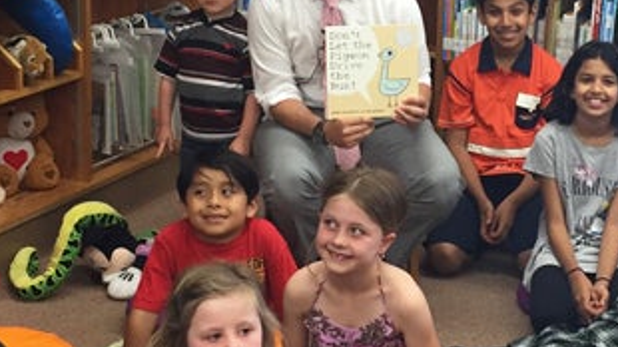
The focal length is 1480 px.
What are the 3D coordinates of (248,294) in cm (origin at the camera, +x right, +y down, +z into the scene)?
(-10, 20, 244)

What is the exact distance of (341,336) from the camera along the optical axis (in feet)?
10.1

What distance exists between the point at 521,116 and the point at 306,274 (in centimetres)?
158

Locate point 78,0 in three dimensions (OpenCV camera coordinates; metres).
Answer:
(-0.71, -0.53, 4.66)

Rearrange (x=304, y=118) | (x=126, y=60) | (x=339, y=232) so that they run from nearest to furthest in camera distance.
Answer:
(x=339, y=232)
(x=304, y=118)
(x=126, y=60)

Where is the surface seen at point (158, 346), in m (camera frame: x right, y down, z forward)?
(-0.25, 0.29, 2.52)

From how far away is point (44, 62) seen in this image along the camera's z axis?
450cm

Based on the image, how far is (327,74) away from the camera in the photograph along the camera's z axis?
3894 mm

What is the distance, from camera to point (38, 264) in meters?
4.37

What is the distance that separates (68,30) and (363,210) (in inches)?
75.1

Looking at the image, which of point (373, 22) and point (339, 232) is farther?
point (373, 22)

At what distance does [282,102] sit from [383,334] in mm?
1124

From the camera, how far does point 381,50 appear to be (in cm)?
393

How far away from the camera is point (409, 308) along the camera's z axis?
300cm

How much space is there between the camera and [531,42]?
4.51 metres

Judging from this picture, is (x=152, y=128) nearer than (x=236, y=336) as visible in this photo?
No

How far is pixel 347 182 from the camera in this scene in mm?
2965

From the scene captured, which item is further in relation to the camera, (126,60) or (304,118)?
(126,60)

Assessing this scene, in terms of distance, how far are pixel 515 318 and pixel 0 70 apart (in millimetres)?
1646

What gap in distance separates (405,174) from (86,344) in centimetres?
96

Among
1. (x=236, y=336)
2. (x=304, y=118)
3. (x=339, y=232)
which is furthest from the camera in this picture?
(x=304, y=118)

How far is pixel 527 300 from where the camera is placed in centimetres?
416

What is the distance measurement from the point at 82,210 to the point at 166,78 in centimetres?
45
